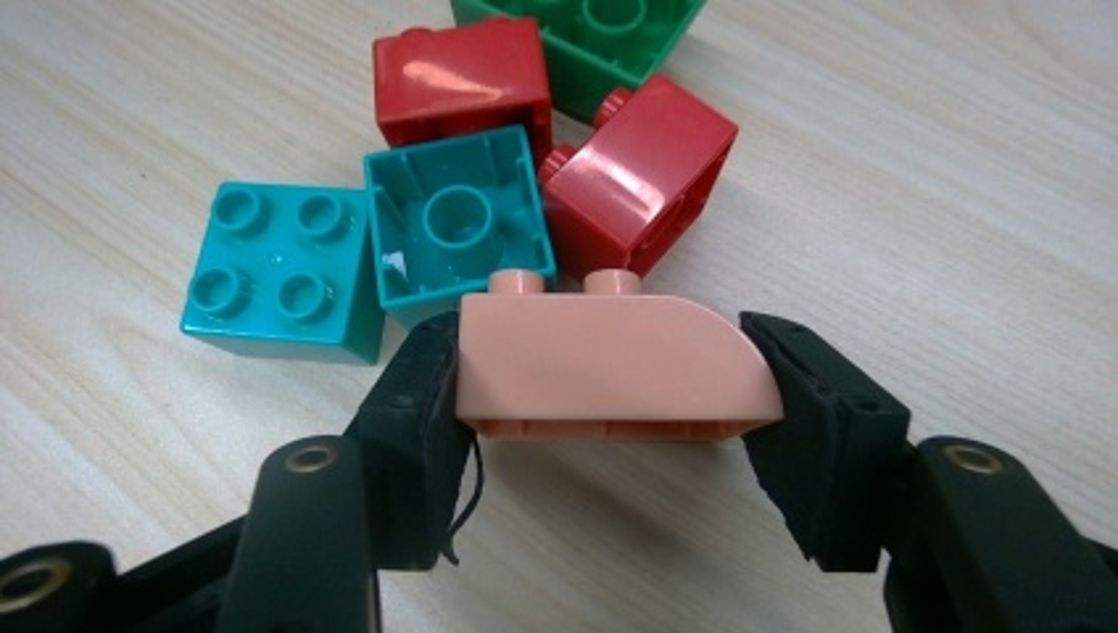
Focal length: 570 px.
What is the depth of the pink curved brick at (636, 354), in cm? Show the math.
Physical size ~ 4.1 cm
Edges: (460, 354), (760, 354)
Size in pixels = 760 - 460 = 300 px
Depth = focal length * physical size / size in pixels = 570 * 4.1 / 300 = 7.8 cm
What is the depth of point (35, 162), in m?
0.140
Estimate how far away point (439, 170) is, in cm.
11.3
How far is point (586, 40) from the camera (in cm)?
12.2
